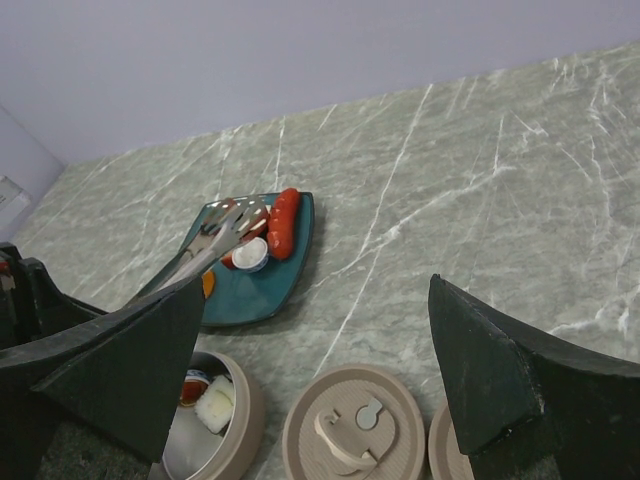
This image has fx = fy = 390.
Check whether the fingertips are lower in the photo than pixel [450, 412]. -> No.
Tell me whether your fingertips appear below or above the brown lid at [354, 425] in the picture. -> Above.
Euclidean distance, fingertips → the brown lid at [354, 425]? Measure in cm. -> 20.7 centimeters.
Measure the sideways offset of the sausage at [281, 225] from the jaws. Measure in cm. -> Left: 4.9 centimeters.
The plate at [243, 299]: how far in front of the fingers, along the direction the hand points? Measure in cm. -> 14.4 centimeters.
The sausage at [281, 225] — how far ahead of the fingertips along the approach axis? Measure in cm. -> 21.7 centimeters.
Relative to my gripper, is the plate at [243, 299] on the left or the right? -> Left.
